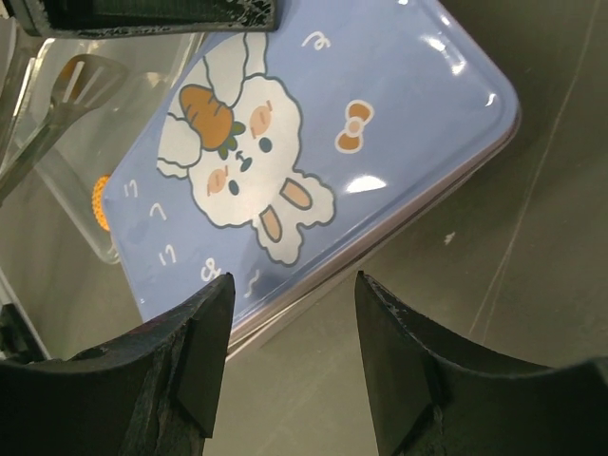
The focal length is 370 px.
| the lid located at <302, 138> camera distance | 14.5 cm |
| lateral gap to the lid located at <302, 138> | Right 0.3 cm |
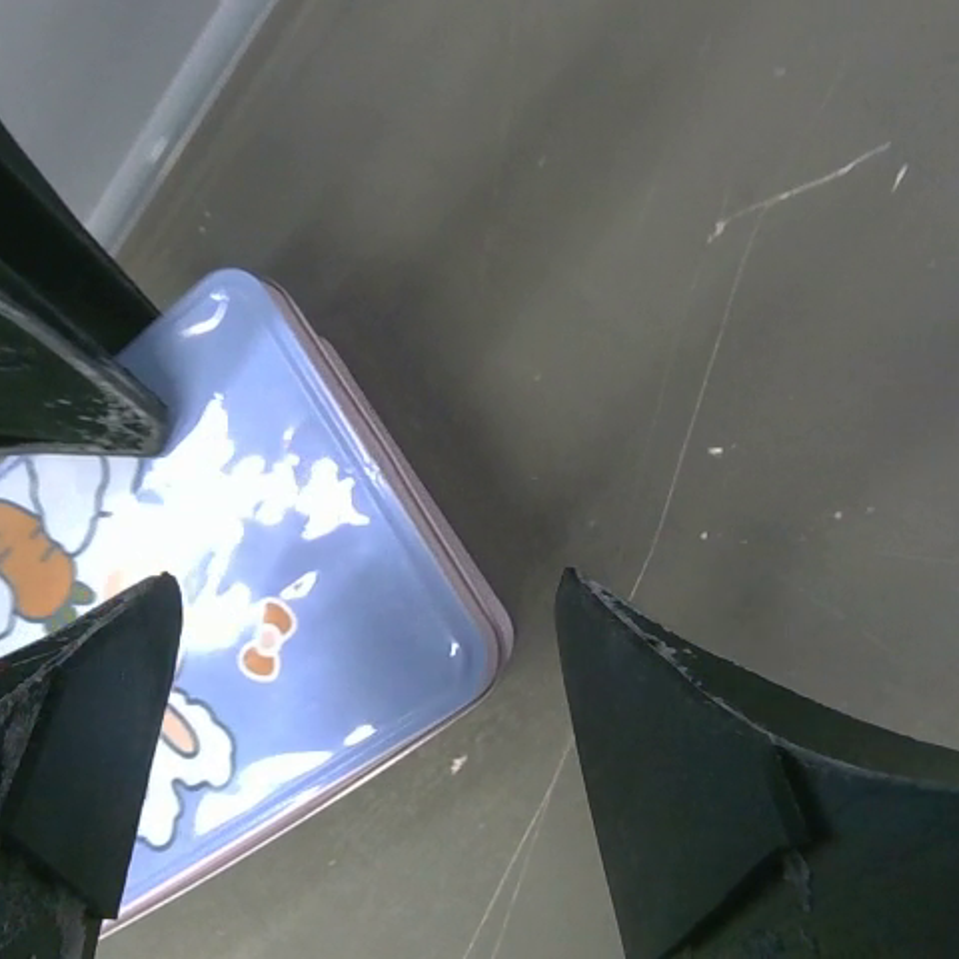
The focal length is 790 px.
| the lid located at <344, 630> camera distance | 16.8 cm |
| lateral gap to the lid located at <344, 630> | Left 0.5 cm |
